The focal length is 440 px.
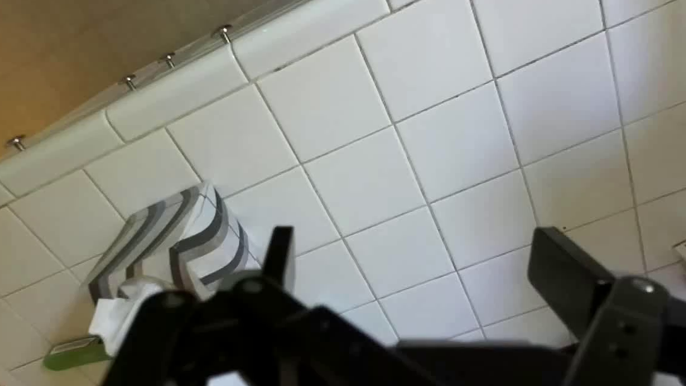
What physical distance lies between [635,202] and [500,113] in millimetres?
215

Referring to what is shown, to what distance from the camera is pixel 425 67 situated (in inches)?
17.71

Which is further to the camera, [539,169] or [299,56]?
[539,169]

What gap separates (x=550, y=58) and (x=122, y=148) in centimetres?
45.9

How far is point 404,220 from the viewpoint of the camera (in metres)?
0.54

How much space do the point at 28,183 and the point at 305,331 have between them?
0.54 metres

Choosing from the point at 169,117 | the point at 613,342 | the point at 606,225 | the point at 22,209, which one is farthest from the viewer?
the point at 606,225

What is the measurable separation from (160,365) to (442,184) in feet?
1.51

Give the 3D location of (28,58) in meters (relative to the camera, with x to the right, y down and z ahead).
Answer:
(-0.957, -0.408, 1.322)

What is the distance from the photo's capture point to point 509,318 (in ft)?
2.06

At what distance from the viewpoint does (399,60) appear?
17.53 inches

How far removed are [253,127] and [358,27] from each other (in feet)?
0.49

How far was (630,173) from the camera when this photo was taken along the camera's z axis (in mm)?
520

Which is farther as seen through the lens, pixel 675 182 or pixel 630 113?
pixel 675 182

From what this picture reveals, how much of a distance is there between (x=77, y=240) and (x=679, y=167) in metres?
0.72

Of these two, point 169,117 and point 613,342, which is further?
point 169,117

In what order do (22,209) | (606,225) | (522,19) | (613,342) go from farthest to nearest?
(606,225) > (22,209) > (522,19) > (613,342)

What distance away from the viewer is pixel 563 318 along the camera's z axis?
14.0 centimetres

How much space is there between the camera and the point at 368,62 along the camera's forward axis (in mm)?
444

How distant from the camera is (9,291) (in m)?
0.57

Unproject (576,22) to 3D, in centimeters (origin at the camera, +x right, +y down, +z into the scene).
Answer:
(22.6, -16.5, 43.5)

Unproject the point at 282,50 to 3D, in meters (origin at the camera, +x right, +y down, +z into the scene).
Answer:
(-0.060, -0.140, 0.435)

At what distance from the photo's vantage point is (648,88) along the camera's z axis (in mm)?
470
